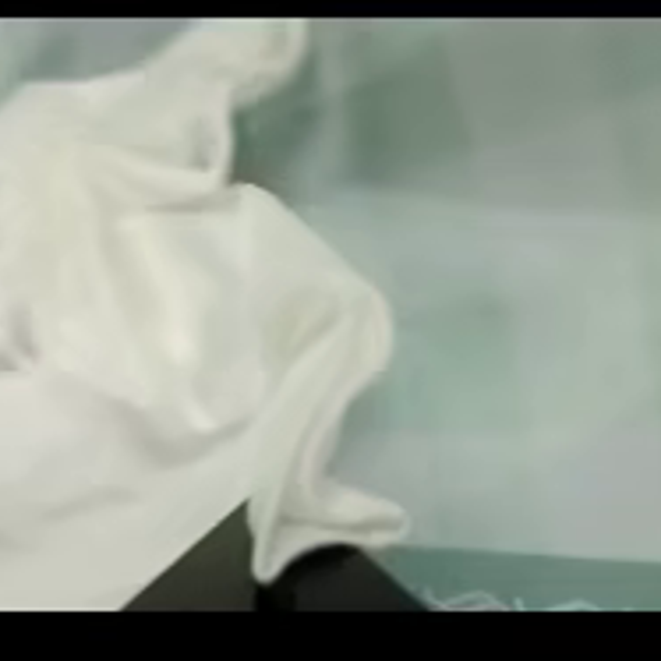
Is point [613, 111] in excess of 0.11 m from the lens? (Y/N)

Y

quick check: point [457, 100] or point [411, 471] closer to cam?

point [457, 100]

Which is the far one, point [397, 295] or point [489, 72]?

point [397, 295]

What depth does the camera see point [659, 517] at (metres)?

0.241

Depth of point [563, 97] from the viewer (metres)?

0.220

